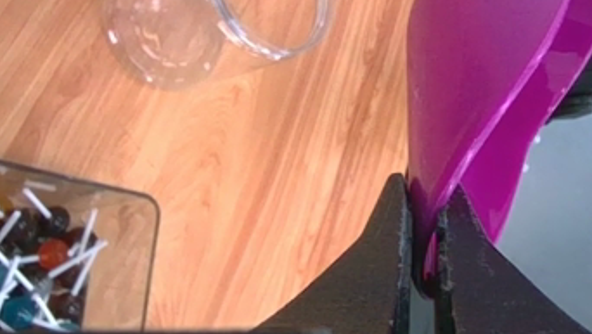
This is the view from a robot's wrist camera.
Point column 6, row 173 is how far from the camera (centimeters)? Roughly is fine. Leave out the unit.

33

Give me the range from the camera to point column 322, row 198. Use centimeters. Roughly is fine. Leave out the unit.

53

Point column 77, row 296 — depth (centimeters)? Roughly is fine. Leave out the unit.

39

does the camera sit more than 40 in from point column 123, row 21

nope

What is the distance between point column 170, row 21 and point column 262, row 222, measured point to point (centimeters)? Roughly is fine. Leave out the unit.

14

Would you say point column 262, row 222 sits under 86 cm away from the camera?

yep

